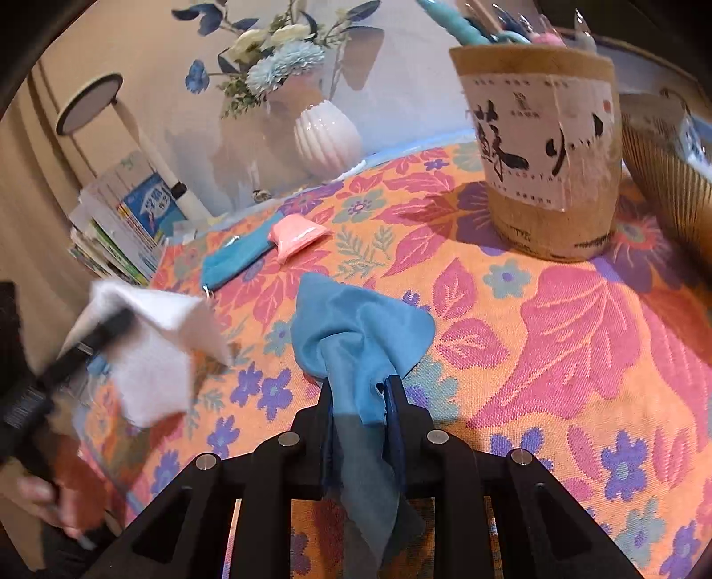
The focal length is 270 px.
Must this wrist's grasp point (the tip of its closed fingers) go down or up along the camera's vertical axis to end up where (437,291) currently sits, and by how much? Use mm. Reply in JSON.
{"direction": "up", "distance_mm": 50}

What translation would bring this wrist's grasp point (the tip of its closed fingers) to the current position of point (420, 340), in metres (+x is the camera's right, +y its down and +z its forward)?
(0.029, -0.024, 0.003)

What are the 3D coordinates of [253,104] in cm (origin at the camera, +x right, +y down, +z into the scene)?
(-15.4, -30.7, 28.9)

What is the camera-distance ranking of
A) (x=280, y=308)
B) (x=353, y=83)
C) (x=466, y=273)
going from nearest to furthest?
(x=466, y=273), (x=280, y=308), (x=353, y=83)

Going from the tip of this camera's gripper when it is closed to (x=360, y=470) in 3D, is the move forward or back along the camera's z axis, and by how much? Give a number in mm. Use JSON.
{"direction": "back", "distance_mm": 43}

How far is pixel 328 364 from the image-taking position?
0.121m

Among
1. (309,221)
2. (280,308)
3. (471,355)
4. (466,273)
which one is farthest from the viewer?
(309,221)

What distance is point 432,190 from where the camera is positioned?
22.9 centimetres

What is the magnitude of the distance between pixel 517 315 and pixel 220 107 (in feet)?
1.874

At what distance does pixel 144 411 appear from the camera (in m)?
0.132

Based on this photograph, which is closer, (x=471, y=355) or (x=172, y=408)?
(x=471, y=355)

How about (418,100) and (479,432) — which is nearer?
(479,432)

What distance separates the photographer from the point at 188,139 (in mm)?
406

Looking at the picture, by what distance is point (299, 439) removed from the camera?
2.95 inches

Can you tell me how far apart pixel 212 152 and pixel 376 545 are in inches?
25.08

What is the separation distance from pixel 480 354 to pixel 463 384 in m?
0.016

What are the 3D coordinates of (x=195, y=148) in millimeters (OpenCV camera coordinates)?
(-349, -356, 424)

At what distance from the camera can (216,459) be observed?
0.207 ft

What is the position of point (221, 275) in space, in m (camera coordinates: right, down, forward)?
(-0.155, -0.045, 0.279)

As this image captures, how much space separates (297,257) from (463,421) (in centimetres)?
20.2

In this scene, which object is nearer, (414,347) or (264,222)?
(414,347)

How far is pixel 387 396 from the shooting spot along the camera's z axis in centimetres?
10.4

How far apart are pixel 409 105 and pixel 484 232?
329 mm

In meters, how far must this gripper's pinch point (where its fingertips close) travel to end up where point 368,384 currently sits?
0.018

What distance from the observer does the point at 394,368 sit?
0.411 ft

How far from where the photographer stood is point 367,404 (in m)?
0.106

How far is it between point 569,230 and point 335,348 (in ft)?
0.449
